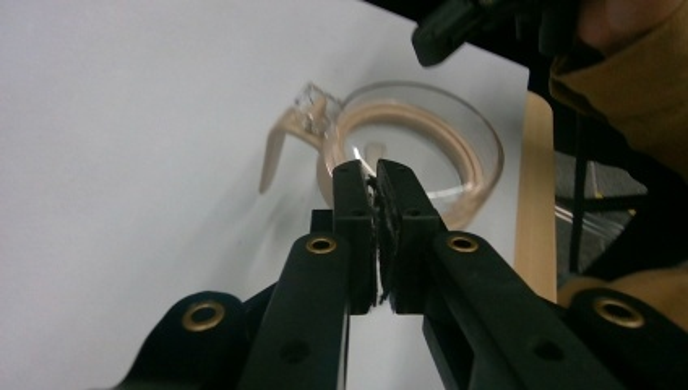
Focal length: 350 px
Looking at the spot at pixel (385, 311) and the spot at pixel (106, 345), the one further back is the spot at pixel (385, 311).
The distance separating the spot at pixel (44, 181) and the spot at pixel (430, 99) is roughly 317 mm.
The range from the camera to the spot at pixel (456, 117) is 346 mm.
Straight-line distance, the spot at pixel (275, 186) to the spot at pixel (456, 117): 198 mm.
Of the spot at pixel (430, 99) and the spot at pixel (276, 194), the one farther from the camera is the spot at pixel (430, 99).
The camera sees the spot at pixel (44, 181) at a depth of 213 mm.
The camera is separated from the spot at pixel (275, 186) by 252 mm.
